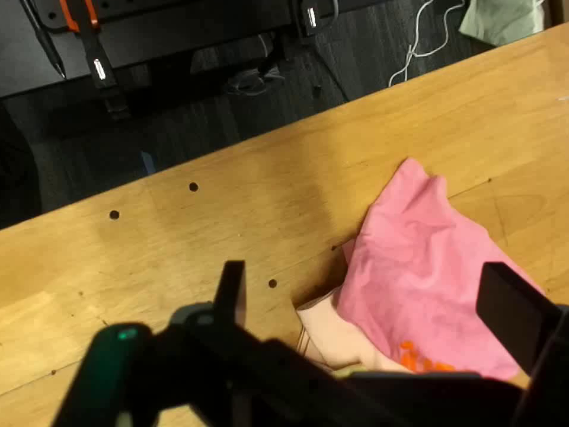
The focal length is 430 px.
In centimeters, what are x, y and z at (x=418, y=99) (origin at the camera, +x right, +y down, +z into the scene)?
(15.0, -12.8, 48.9)

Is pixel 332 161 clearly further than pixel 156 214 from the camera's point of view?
Yes

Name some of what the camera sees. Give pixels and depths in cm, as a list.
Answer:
- peach t-shirt (336, 332): 48.3 cm
- pink t-shirt (416, 255): 49.2 cm

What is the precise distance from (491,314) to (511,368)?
43.3 centimetres

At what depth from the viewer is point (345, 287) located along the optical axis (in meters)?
0.457

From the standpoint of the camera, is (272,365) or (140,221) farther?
(140,221)

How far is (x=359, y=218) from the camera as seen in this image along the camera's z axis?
482mm

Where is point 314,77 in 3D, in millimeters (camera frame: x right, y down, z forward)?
(97, -440, 1413)

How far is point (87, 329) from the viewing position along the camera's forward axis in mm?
421

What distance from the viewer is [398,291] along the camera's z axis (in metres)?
0.463

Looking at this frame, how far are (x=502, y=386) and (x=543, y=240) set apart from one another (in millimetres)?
528

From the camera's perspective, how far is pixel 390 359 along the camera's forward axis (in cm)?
49.9

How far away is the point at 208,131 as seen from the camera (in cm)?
133.5

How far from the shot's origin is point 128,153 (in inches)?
50.56

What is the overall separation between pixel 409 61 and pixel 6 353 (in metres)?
1.436

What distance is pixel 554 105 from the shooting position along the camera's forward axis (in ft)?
1.747

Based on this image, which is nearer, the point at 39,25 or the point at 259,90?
the point at 39,25

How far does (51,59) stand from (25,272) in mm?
221
